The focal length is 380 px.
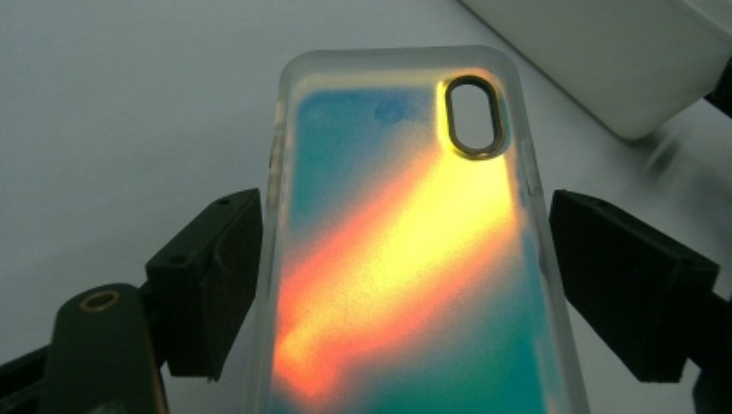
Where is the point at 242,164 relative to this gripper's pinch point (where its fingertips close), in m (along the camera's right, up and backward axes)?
(-0.068, 0.026, -0.063)

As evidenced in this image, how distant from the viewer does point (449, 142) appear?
9.2cm

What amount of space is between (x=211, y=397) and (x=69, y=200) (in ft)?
0.308

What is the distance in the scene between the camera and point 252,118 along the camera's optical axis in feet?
0.634

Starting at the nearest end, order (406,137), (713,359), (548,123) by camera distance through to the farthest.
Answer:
(713,359) → (406,137) → (548,123)

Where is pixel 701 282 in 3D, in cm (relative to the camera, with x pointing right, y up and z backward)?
(6.0, -1.3, -6.6)

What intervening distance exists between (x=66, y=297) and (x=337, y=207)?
0.345 feet

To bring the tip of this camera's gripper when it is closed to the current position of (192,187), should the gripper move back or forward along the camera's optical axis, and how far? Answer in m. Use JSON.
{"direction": "forward", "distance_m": 0.048}

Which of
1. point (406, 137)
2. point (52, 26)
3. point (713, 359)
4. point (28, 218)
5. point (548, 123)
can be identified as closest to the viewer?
point (713, 359)

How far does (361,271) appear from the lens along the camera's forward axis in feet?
0.263

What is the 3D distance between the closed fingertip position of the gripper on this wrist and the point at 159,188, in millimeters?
106

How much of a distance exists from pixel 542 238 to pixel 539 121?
0.753 feet

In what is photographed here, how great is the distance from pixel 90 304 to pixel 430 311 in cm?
6.2

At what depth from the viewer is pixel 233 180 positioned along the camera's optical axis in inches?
6.66

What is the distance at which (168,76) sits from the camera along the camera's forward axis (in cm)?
19.0

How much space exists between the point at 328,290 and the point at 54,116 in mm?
157

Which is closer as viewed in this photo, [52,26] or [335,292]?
[335,292]

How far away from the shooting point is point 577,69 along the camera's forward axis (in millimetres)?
297

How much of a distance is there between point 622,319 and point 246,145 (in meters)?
0.162

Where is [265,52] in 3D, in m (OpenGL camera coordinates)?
(-0.060, 0.093, -0.224)

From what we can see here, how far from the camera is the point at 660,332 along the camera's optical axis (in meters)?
0.070

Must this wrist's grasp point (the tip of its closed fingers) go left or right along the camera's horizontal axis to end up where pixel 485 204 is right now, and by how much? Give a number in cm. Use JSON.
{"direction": "right", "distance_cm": 1.7}

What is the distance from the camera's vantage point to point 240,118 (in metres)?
0.191

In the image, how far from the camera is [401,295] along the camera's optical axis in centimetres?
7.8

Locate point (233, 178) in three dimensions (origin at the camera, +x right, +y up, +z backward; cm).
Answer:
(-5.9, 1.3, -17.0)

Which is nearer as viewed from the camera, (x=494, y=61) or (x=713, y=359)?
(x=713, y=359)

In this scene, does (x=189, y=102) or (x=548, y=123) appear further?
(x=548, y=123)
